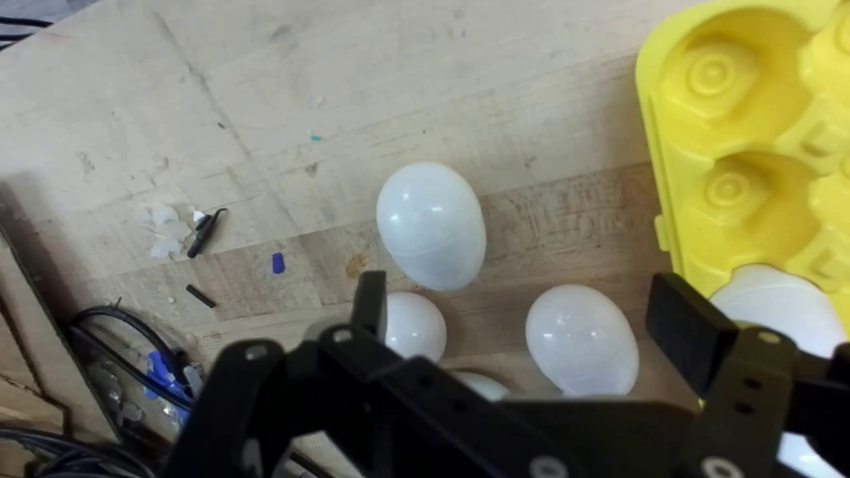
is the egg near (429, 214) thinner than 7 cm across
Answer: yes
